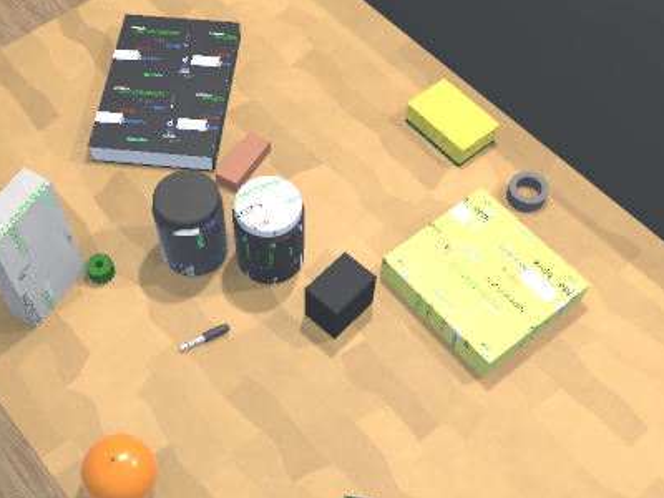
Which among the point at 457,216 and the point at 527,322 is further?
the point at 457,216

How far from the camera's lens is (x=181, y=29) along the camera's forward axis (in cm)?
122.5

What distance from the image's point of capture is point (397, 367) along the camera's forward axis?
995 mm

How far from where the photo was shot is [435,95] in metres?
1.164

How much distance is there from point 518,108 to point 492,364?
1.856 feet

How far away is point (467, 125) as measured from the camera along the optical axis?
1139 millimetres

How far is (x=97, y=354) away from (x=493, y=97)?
0.778m

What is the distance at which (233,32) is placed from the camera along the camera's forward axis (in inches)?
48.20

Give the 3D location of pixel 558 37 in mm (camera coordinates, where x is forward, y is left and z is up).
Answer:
(1258, -310, 289)

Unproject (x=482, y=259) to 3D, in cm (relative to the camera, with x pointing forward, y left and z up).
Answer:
(103.0, -17.2, -1.3)

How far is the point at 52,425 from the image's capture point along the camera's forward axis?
3.086 ft

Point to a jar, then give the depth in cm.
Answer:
(269, 229), 95.1 cm

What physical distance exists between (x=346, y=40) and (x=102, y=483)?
713 mm

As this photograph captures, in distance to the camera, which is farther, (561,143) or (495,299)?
(561,143)

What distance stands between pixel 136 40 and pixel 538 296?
0.635 m

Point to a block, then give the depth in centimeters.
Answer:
(243, 161), 111.9 centimeters

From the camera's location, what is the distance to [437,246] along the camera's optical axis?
1038mm

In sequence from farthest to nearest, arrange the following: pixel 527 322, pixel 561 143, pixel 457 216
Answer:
pixel 561 143 → pixel 457 216 → pixel 527 322

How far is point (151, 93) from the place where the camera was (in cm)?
116.1
